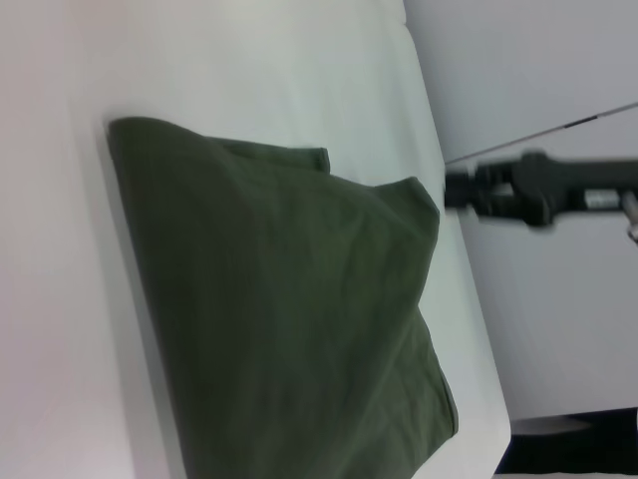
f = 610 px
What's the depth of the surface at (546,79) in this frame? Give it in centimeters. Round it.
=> Approx. 81 centimeters.
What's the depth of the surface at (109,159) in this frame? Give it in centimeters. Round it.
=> Approx. 29 centimeters.
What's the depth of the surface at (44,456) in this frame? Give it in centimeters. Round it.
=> Approx. 23 centimeters.
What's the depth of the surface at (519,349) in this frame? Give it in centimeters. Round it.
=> Approx. 87 centimeters.
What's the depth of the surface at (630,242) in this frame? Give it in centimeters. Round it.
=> Approx. 79 centimeters.
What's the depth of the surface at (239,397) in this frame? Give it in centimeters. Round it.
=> Approx. 29 centimeters.
